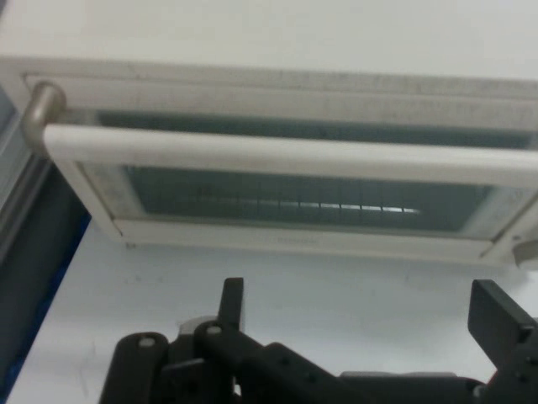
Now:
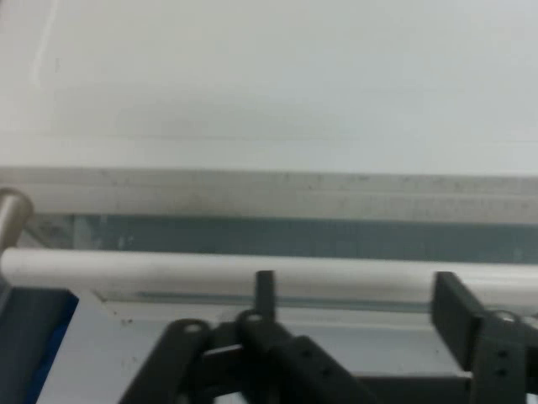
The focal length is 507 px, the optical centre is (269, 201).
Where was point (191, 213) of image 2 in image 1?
[199, 111]
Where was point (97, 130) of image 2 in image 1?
[124, 34]
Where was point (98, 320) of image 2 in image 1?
[103, 244]
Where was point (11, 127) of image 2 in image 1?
[51, 29]
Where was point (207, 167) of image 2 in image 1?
[215, 64]
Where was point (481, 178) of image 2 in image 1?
[437, 80]
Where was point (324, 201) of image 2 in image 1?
[310, 100]
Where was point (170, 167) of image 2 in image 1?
[184, 63]
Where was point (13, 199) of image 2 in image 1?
[51, 90]
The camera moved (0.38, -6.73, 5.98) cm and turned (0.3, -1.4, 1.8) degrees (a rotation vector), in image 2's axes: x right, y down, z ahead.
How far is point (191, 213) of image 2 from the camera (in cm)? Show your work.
Same point in image 1: (199, 111)
Lens distortion: small
Corrected for the turn = (199, 111) rotated by (-0.3, 1.4, -1.8) degrees = (209, 116)
Disparity in y = 116 - 213 = -97 px
Pixels from centre = 116 - 201 = -85 px
Depth = (focal length * move down - pixels from centre * move ahead) / disparity = (507 * (-6.73) - (-85) * 5.98) / (-97) = (-3412.11 - (-508.3)) / (-97) = -2903.81 / (-97) = 29.9 cm
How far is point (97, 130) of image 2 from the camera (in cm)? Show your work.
Same point in image 1: (124, 34)
Lens distortion: small
Corrected for the turn = (124, 34) rotated by (-0.3, 1.4, -1.8) degrees = (132, 42)
Disparity in y = 42 - 130 = -88 px
Pixels from centre = 42 - 201 = -159 px
Depth = (focal length * move down - pixels from centre * move ahead) / disparity = (507 * (-6.73) - (-159) * 5.98) / (-88) = (-3412.11 - (-950.82)) / (-88) = -2461.29 / (-88) = 28.0 cm
